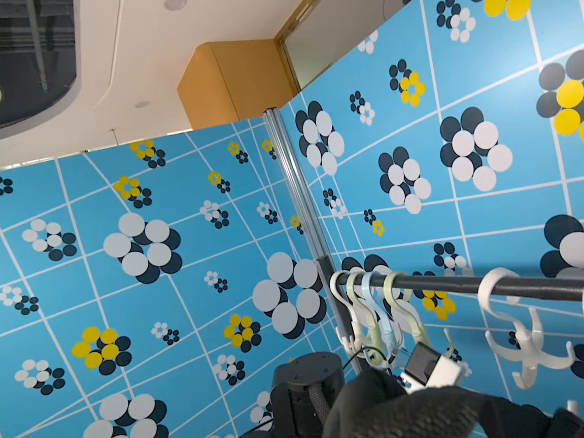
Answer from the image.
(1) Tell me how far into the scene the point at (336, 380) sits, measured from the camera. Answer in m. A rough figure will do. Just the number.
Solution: 0.31
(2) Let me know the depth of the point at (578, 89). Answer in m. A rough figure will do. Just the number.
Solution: 0.41
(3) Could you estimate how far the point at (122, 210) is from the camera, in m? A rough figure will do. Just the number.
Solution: 0.79
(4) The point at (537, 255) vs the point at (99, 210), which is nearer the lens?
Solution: point at (537, 255)
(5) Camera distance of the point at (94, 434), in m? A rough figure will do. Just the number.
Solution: 0.71
